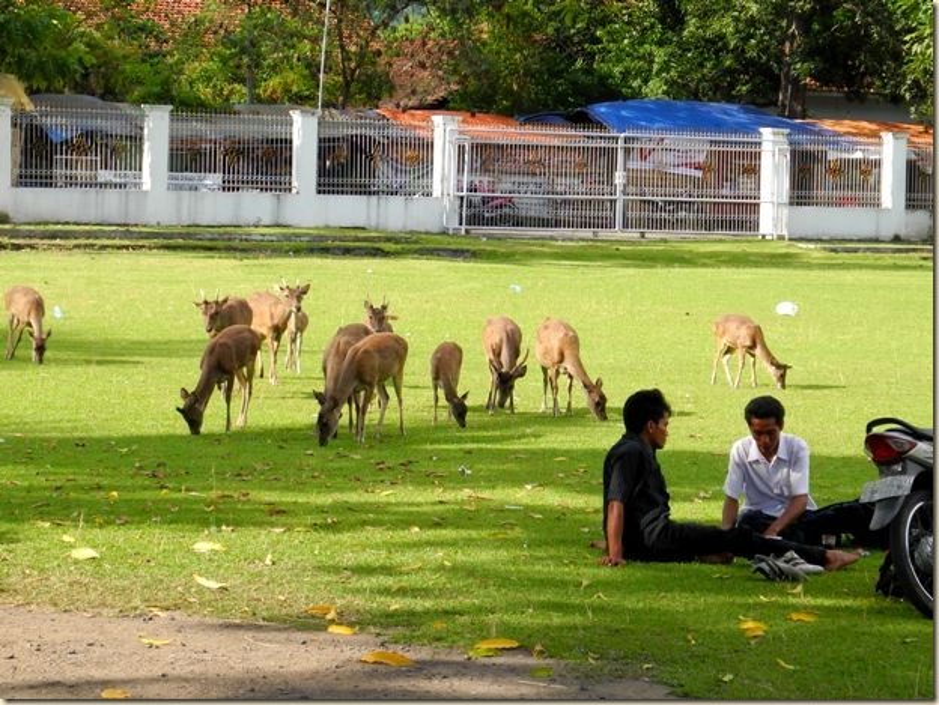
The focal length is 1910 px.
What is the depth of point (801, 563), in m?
9.953
